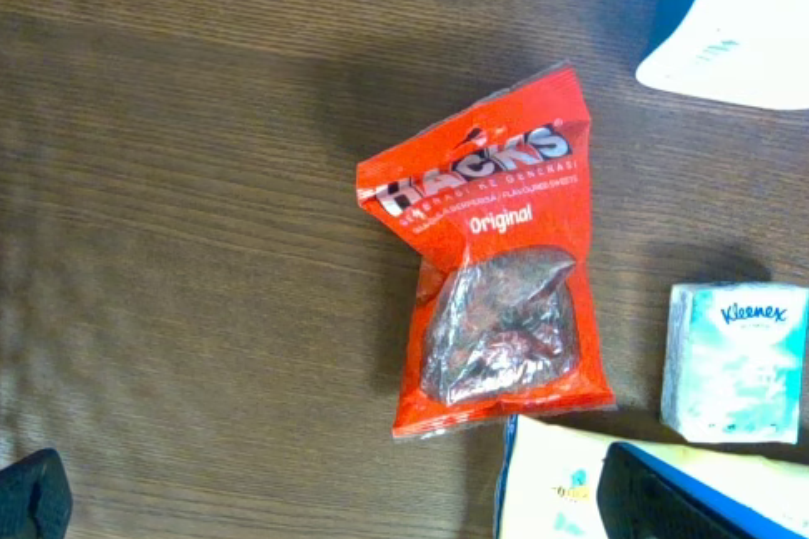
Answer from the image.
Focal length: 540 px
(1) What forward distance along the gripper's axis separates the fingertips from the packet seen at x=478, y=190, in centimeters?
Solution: Around 14.9 cm.
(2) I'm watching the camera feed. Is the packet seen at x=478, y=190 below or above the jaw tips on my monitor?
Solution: Above.
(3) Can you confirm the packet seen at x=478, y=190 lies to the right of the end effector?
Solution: Yes.
